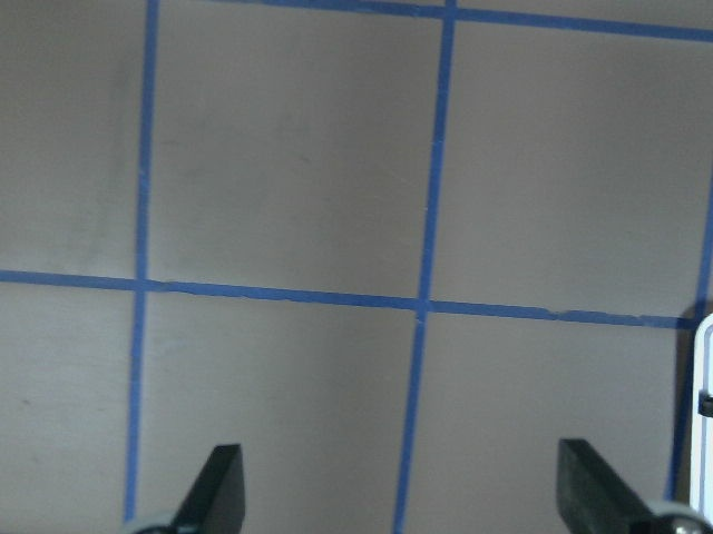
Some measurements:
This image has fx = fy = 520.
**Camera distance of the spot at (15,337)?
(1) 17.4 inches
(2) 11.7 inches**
(1)

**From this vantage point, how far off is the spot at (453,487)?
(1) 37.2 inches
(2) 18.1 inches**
(2)

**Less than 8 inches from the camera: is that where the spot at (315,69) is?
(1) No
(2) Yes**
(1)

